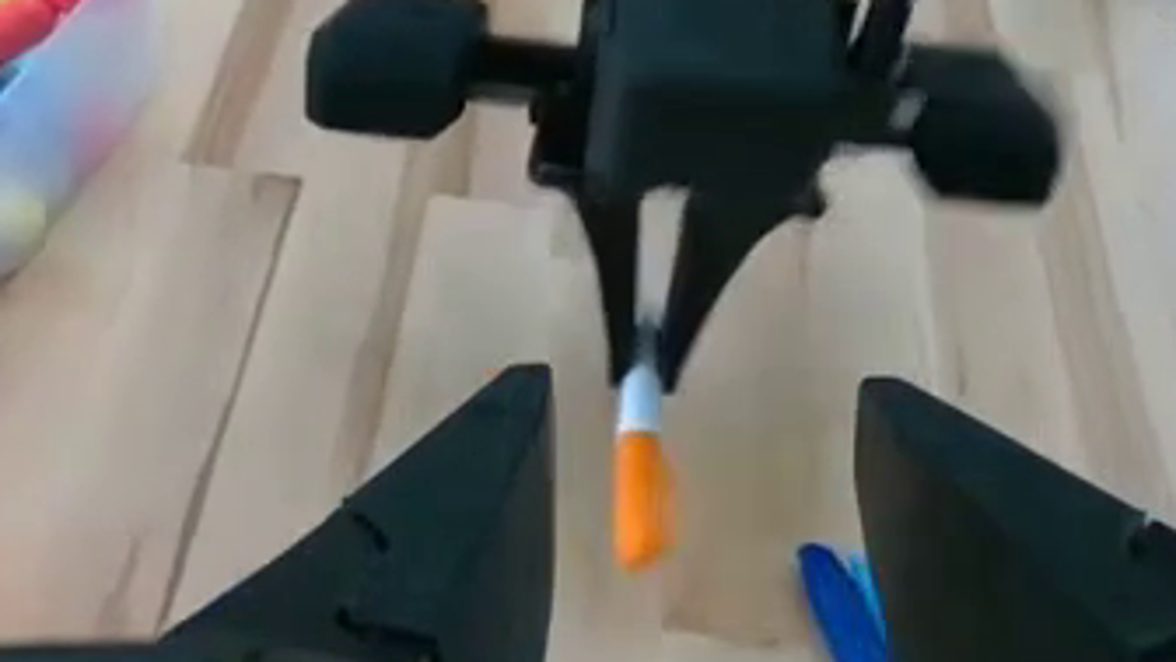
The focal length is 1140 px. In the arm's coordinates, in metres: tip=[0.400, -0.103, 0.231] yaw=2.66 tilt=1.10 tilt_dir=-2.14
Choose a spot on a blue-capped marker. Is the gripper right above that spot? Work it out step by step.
Blue-capped marker: pixel (852, 632)
Where the gripper would land: below the image
Gap right in the image: about 0.087 m
Gap up in the image: about 0.068 m
Image right, in the arm's axes = (cos(yaw), sin(yaw)) = (cos(2.66), sin(2.66)) = (-0.886, 0.463)
Image up, in the arm's axes = (-sin(yaw), cos(yaw)) = (-0.463, -0.886)
Move = gap right * image right + gap up * image up = 0.087 * (-0.886, 0.463) + 0.068 * (-0.463, -0.886) = (-0.109, -0.020) m
Goal = tip + move = (0.400, -0.103) + (-0.109, -0.020) = (0.291, -0.123) m
Distance to move = sqrt((-0.109)^2 + (-0.020)^2) = 0.111 m
Lined up (within 0.02 m)? 0.111 >= 0.02, so no
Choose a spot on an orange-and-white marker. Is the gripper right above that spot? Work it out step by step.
Orange-and-white marker: pixel (642, 453)
Where the gripper would land: below the image
Gap right in the image: about 0.025 m
Gap up in the image: about 0.102 m
Image right, in the arm's axes = (cos(yaw), sin(yaw)) = (cos(2.66), sin(2.66)) = (-0.886, 0.463)
Image up, in the arm's axes = (-sin(yaw), cos(yaw)) = (-0.463, -0.886)
Move = gap right * image right + gap up * image up = 0.025 * (-0.886, 0.463) + 0.102 * (-0.463, -0.886) = (-0.069, -0.079) m
Goal = tip + move = (0.400, -0.103) + (-0.069, -0.079) = (0.331, -0.182) m
Distance to move = sqrt((-0.069)^2 + (-0.079)^2) = 0.105 m
Lined up (within 0.02 m)? 0.105 >= 0.02, so no
